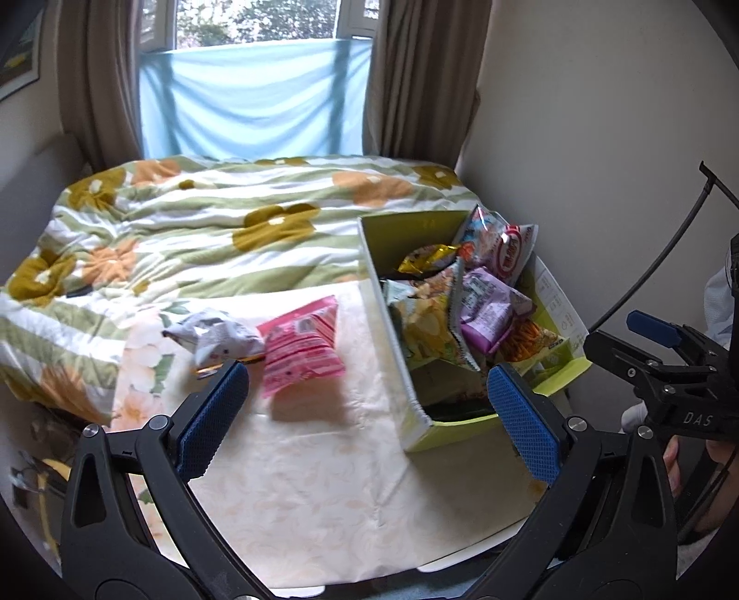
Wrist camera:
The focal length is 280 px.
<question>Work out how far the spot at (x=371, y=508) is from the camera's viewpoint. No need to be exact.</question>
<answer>Its depth is about 25 centimeters.</answer>
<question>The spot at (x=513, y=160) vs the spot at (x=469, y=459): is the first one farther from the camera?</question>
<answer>Yes.</answer>
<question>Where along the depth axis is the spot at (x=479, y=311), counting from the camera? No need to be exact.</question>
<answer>Roughly 32 centimeters.</answer>
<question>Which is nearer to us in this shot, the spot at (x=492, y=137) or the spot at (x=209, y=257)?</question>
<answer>That's the spot at (x=209, y=257).</answer>
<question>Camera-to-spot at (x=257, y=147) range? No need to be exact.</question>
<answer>Estimated at 127 centimeters.</answer>
